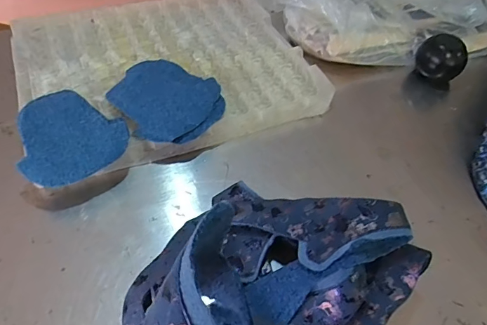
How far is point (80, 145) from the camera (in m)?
0.495
